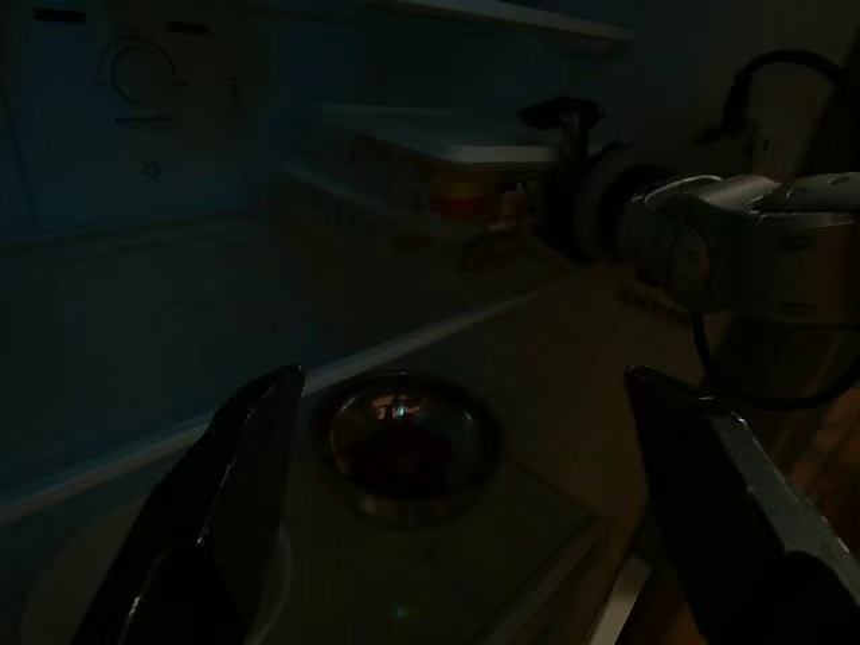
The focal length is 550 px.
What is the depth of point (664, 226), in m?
0.275
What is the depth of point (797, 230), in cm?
21.1
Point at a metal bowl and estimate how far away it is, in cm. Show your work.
Location: (407, 446)
Opposite edges: (313, 450), (504, 450)
Span in the image = 504 − 313 = 191 px
Physical span ≈ 16.8 cm
Distance = focal length × physical span / span in the image = 550 × 16.8 / 191 = 48.4 cm
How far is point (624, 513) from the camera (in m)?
0.513
